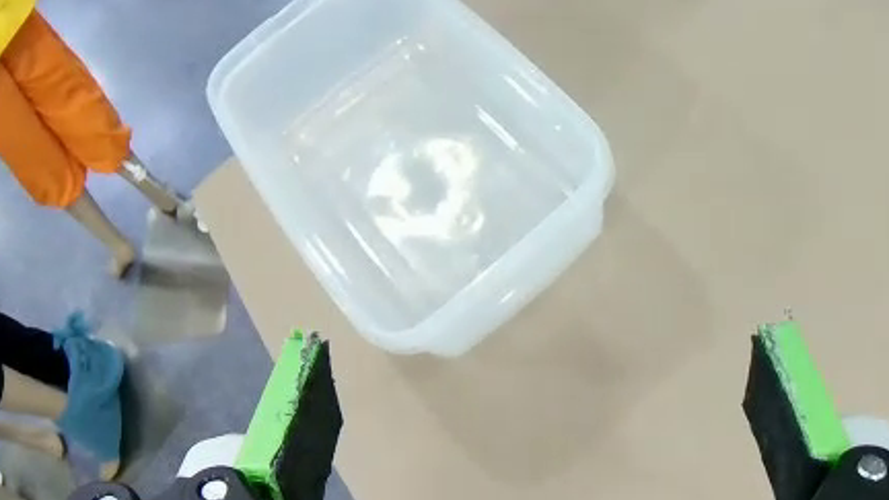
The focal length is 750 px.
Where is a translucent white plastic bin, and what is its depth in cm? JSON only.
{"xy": [433, 175], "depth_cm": 63.9}
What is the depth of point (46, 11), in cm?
254.7
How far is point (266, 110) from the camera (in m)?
0.654
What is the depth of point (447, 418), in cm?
53.7
